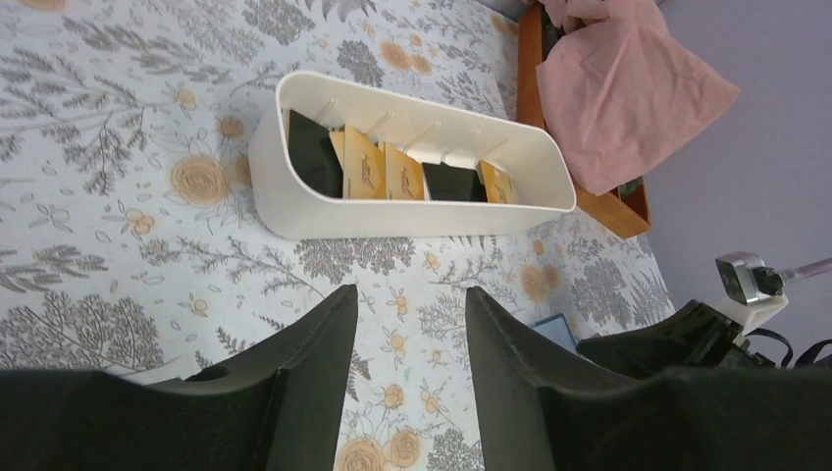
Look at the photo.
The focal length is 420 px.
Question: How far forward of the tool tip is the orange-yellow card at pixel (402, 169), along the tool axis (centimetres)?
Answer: 24.1 cm

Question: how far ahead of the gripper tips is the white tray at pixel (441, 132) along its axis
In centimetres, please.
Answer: 27.2 cm

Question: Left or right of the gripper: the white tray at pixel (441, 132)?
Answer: Right

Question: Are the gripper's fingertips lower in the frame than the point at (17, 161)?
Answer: Yes

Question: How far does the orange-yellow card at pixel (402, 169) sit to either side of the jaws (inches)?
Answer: 0.5 in to the left

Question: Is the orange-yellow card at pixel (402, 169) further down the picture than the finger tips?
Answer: No

